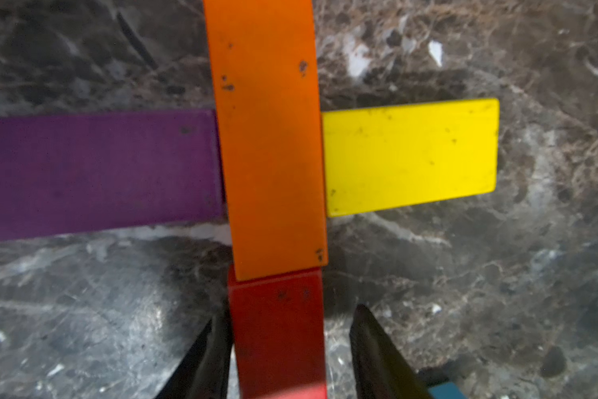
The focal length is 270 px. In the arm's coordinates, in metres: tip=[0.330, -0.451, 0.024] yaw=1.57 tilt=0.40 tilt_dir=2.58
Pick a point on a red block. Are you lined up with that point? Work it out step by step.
Red block: at (277, 331)
Where the gripper would land: (287, 317)
Gap right in the picture ≈ -0.005 m
Gap up in the picture ≈ 0.004 m
Picture right, in the arm's axes = (cos(yaw), sin(yaw)) = (cos(1.57), sin(1.57)) = (0.001, 1.000)
Picture up, in the arm's axes = (-sin(yaw), cos(yaw)) = (-1.000, 0.001)
Move = gap right × picture right + gap up × picture up = -0.005 × (0.001, 1.000) + 0.004 × (-1.000, 0.001) = (-0.004, -0.005) m
Target = tip + move = (0.330, -0.451) + (-0.004, -0.005) = (0.326, -0.456) m
Length of the move = √((-0.004)² + (-0.005)²) = 0.006 m
Lined up (within 0.02 m)? 0.006 < 0.02, so yes
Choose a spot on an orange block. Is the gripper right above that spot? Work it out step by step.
Orange block: at (263, 97)
Where the gripper would land: (287, 317)
Gap right in the picture ≈ -0.009 m
Gap up in the picture ≈ 0.070 m
Picture right, in the arm's axes = (cos(yaw), sin(yaw)) = (cos(1.57), sin(1.57)) = (0.001, 1.000)
Picture up, in the arm's axes = (-sin(yaw), cos(yaw)) = (-1.000, 0.001)
Move = gap right × picture right + gap up × picture up = -0.009 × (0.001, 1.000) + 0.070 × (-1.000, 0.001) = (-0.070, -0.009) m
Target = tip + move = (0.330, -0.451) + (-0.070, -0.009) = (0.260, -0.460) m
Length of the move = √((-0.070)² + (-0.009)²) = 0.071 m
Lined up (within 0.02 m)? 0.071 ≥ 0.02, so no
